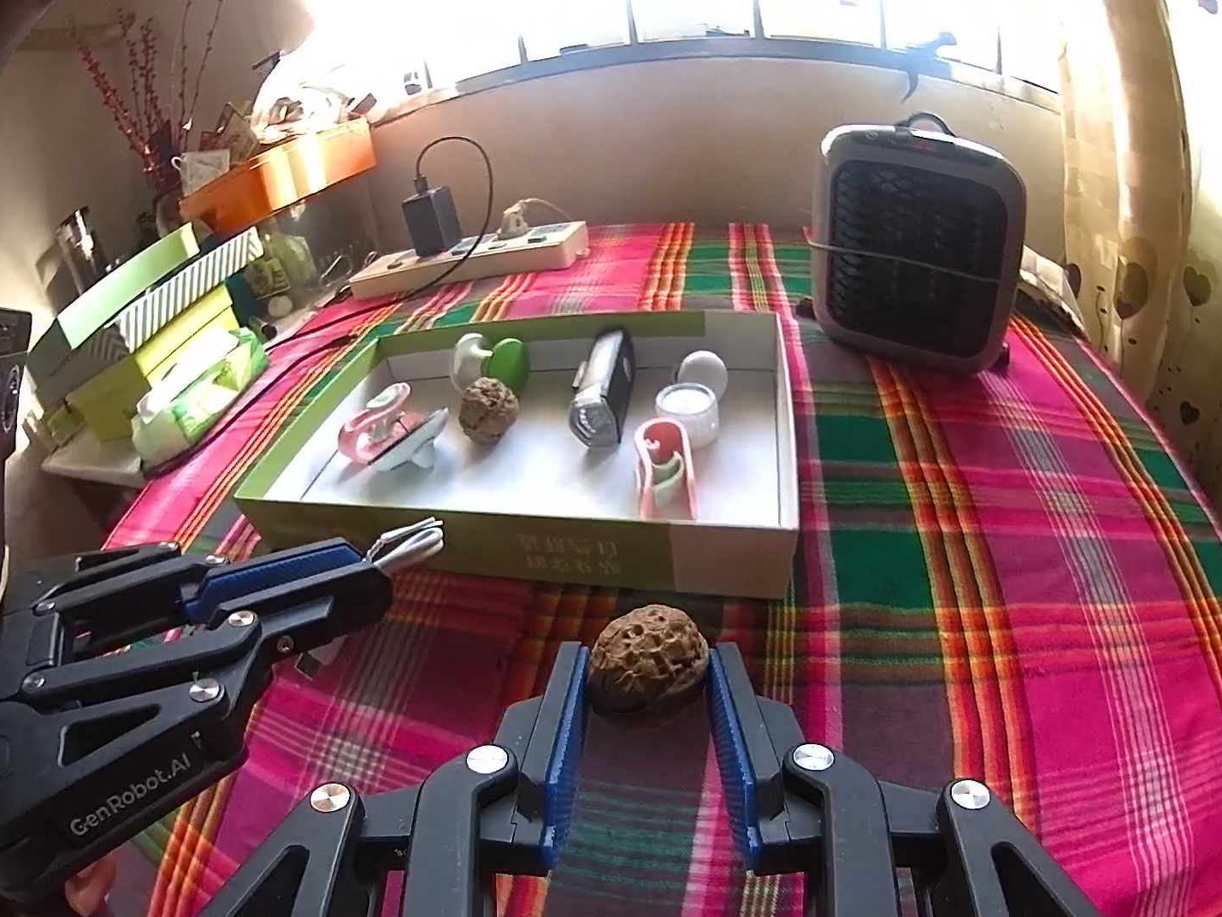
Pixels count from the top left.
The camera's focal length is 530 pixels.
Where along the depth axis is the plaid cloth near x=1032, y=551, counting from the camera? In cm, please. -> 17.0 centimetres
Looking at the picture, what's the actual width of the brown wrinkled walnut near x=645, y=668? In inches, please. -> 1.0 inches
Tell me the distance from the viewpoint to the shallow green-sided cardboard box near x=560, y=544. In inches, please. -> 6.6 inches
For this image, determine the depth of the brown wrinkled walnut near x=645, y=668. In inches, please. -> 4.2 inches
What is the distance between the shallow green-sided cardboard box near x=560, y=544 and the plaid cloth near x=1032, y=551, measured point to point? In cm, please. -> 18.4 centimetres
